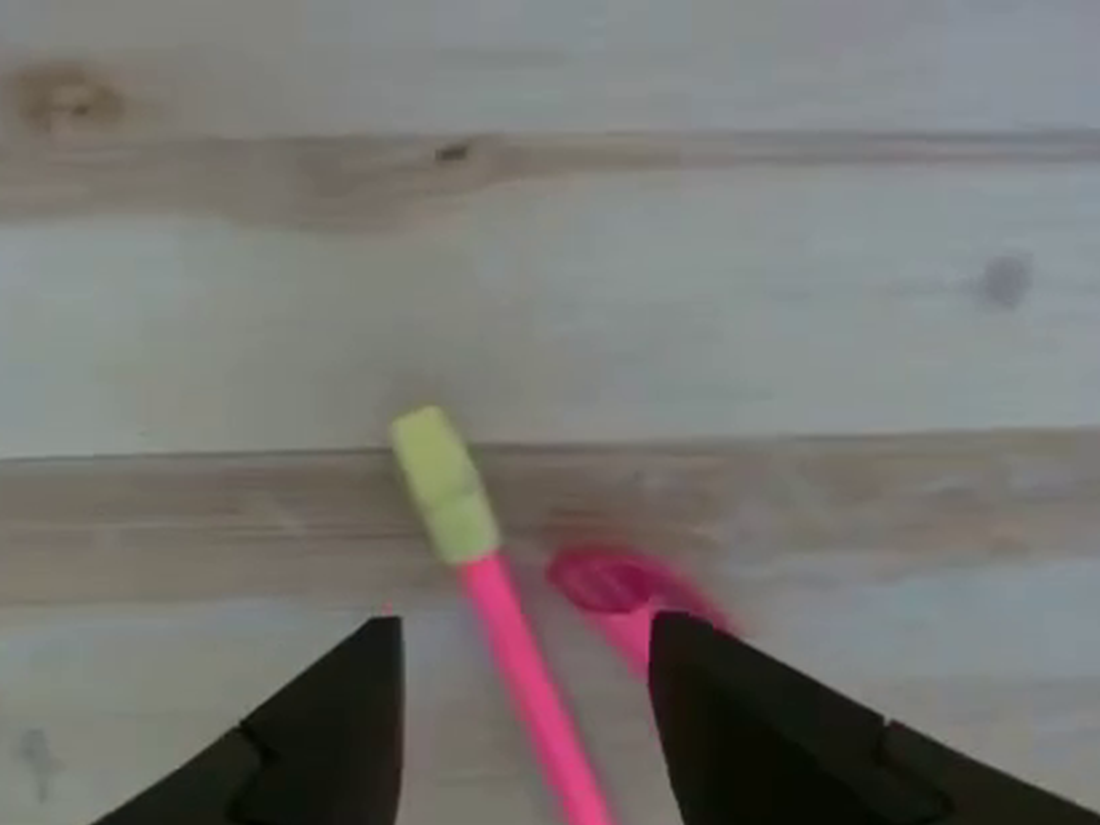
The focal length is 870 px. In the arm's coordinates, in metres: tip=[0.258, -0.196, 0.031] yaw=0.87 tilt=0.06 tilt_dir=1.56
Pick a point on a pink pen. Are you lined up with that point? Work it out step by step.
Pink pen: at (439, 468)
Going straight down, the gripper lands at: (498, 551)
Gap right in the image: about -0.009 m
Gap up in the image: about 0.014 m
Image right, in the arm's axes = (cos(yaw), sin(yaw)) = (cos(0.87), sin(0.87)) = (0.645, 0.764)
Image up, in the arm's axes = (-sin(yaw), cos(yaw)) = (-0.764, 0.645)
Move = gap right * image right + gap up * image up = -0.009 * (0.645, 0.764) + 0.014 * (-0.764, 0.645) = (-0.017, 0.002) m
Goal = tip + move = (0.258, -0.196) + (-0.017, 0.002) = (0.241, -0.194) m
Length of the move = sqrt((-0.017)^2 + 0.002^2) = 0.017 m
Lined up (within 0.02 m)? 0.017 < 0.02, so yes
